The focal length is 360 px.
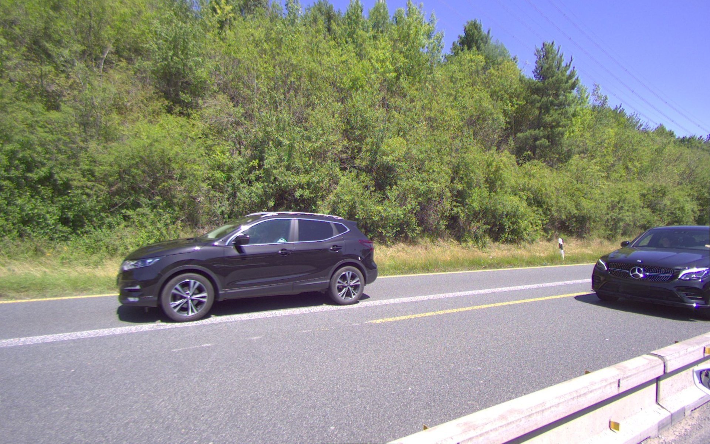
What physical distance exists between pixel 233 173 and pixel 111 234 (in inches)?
151

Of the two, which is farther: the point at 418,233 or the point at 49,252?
the point at 418,233

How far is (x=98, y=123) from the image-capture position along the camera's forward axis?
11193 mm

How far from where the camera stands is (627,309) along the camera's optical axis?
657cm

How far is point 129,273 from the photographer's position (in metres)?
8.08

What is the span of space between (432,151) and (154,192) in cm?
1110

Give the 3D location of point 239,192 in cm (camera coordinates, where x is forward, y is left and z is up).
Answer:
(1227, 400, 104)

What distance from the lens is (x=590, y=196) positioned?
22.3 m

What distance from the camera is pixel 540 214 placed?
68.4ft

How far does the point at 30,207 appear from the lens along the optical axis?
29.9 ft

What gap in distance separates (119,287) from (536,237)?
1946 centimetres

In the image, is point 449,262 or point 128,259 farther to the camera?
point 449,262

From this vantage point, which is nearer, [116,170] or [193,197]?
[116,170]

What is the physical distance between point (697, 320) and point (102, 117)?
1659 centimetres

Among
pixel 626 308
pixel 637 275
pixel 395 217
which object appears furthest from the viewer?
pixel 395 217

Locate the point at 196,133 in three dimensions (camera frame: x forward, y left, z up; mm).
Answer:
(13258, 5876, 3199)

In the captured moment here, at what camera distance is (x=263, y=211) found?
1305 cm

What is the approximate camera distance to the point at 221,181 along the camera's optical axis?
12.3 m

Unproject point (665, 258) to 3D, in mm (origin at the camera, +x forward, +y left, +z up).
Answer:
(7068, -5969, -624)

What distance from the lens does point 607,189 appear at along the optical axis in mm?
26370

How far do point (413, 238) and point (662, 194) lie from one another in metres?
27.1

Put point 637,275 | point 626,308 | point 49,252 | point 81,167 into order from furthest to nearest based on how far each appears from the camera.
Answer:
point 81,167, point 49,252, point 637,275, point 626,308

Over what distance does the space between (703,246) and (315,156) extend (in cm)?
1156
